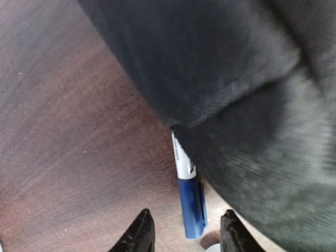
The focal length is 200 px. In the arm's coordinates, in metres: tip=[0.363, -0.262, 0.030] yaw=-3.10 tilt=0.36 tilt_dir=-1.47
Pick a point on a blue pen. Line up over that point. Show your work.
Blue pen: at (189, 195)
Where the gripper would land: (187, 208)
Offset right in the image ≈ 0.001 m
Offset up in the image ≈ 0.008 m
Image right, in the arm's axes = (cos(yaw), sin(yaw)) = (cos(-3.10), sin(-3.10)) = (-0.999, -0.042)
Image up, in the arm's axes = (-sin(yaw), cos(yaw)) = (0.042, -0.999)
Move = offset right * image right + offset up * image up = 0.001 * (-0.999, -0.042) + 0.008 * (0.042, -0.999) = (-0.001, -0.008) m
Target = tip + move = (0.363, -0.262) + (-0.001, -0.008) = (0.362, -0.270) m
Length of the move = sqrt((-0.001)^2 + (-0.008)^2) = 0.008 m
Lined up before the move (within 0.02 m)? 0.008 < 0.02, so yes
